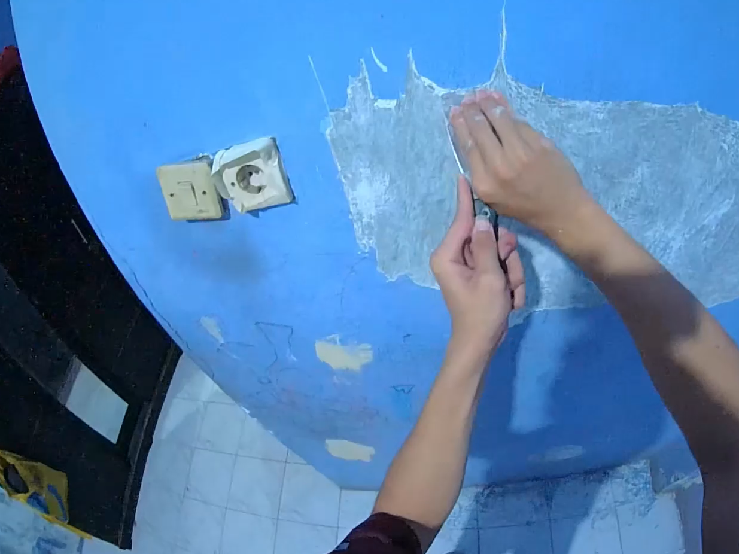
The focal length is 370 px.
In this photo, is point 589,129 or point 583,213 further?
point 589,129

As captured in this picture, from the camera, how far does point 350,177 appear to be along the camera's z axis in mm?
394

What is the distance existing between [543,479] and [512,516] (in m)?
0.210

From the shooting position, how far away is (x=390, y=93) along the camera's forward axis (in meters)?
0.323

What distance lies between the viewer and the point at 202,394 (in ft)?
6.343

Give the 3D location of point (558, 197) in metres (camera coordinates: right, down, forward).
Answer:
(0.157, -0.068, 0.274)

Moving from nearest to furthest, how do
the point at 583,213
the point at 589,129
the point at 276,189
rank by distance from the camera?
the point at 583,213, the point at 589,129, the point at 276,189

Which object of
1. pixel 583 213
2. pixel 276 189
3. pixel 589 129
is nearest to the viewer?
pixel 583 213

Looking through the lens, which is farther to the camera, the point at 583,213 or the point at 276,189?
the point at 276,189

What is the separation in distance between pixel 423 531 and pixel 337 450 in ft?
2.417

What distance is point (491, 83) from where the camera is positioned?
29.9 cm

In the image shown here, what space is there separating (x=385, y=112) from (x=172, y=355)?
2.285m

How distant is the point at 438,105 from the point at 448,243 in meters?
0.138

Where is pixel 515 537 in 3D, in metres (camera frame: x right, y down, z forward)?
(0.540, 1.064, 1.127)

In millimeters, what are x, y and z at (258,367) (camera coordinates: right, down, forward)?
(-228, 179, 708)

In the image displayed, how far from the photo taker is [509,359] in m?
0.612

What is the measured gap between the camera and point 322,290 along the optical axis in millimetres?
531

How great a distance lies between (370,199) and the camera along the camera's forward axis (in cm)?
41.2

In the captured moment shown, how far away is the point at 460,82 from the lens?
30.4cm

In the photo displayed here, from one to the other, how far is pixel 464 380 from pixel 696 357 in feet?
0.647

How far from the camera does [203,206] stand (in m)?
0.419

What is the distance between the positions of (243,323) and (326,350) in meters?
0.155
